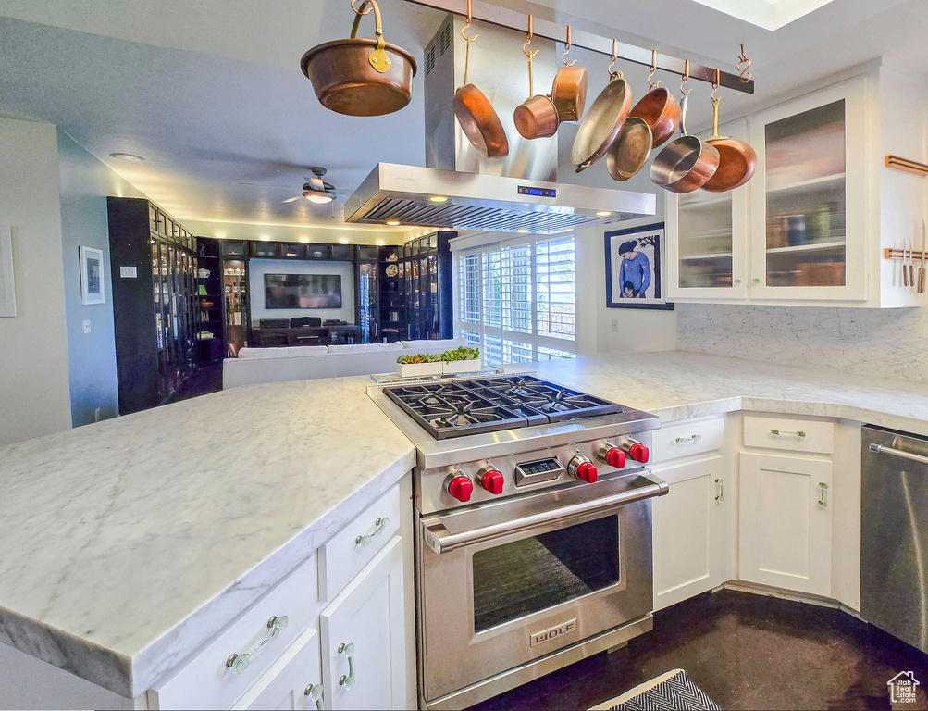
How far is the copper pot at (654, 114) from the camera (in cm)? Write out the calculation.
Edge pixels: (642, 97), (672, 134)
Physical size ≈ 16.2 cm
Size in pixels = sqrt((672 - 642)^2 + (134 - 97)^2) = 48 px
Focal length ≈ 480 px
Depth = focal length * physical size / size in pixels = 480 * 16.2 / 48 = 162.0 cm
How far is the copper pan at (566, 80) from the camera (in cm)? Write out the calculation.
Edge pixels: (570, 28), (559, 121)
Physical size ≈ 29.2 cm
Size in pixels = sqrt((570 - 559)^2 + (121 - 28)^2) = 94 px
Depth = focal length * physical size / size in pixels = 480 * 29.2 / 94 = 149.1 cm
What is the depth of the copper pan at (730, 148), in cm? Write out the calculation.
Edge pixels: (718, 98), (710, 191)
Physical size ≈ 34.9 cm
Size in pixels = sqrt((718 - 710)^2 + (191 - 98)^2) = 93 px
Depth = focal length * physical size / size in pixels = 480 * 34.9 / 93 = 180.1 cm
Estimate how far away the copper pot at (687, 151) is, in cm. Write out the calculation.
Edge pixels: (687, 94), (650, 178)
Physical size ≈ 32.2 cm
Size in pixels = sqrt((687 - 650)^2 + (178 - 94)^2) = 92 px
Depth = focal length * physical size / size in pixels = 480 * 32.2 / 92 = 168.0 cm
